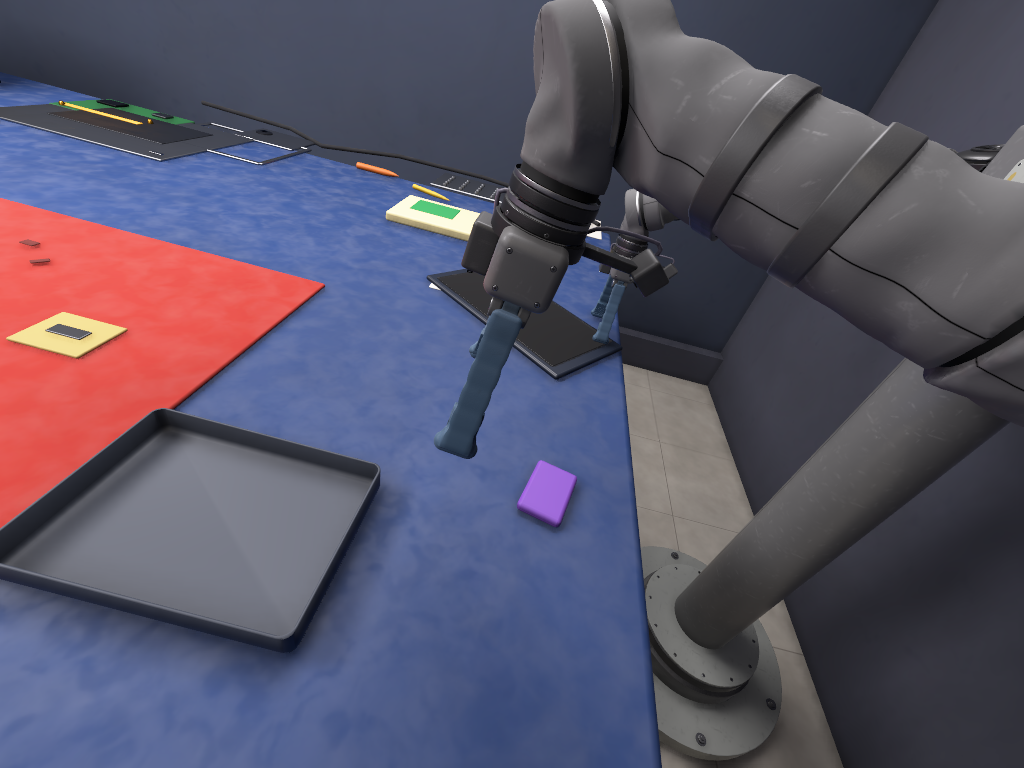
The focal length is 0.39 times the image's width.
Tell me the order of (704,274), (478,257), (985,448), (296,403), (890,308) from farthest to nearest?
(704,274)
(985,448)
(296,403)
(478,257)
(890,308)

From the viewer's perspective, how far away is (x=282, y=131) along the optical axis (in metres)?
2.006

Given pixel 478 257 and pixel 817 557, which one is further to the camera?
pixel 817 557

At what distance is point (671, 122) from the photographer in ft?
0.671

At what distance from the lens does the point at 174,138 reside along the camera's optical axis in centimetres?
134.6

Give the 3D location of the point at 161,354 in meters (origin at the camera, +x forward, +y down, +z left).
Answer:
(0.615, -0.043, 0.506)

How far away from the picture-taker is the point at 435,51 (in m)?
1.736

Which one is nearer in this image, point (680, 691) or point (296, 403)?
point (296, 403)

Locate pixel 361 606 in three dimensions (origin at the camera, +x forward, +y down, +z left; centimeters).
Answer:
(41.9, 21.9, 14.8)

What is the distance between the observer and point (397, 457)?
570 millimetres

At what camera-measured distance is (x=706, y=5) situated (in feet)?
5.036

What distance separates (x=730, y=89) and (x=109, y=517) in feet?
2.039

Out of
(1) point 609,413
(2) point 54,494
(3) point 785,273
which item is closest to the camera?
(3) point 785,273

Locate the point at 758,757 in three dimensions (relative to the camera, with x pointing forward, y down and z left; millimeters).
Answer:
(1063, 930, -614)

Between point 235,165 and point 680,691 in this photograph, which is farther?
point 235,165

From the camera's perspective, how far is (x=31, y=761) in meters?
0.298

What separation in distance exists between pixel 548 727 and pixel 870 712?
3.949 ft

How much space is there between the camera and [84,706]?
32.5 cm

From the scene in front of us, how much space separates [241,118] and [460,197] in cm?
131.6

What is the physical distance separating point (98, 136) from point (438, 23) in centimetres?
123.2

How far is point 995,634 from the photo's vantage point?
85.5 cm

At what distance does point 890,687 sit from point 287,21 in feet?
9.731

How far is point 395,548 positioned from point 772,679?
4.147ft
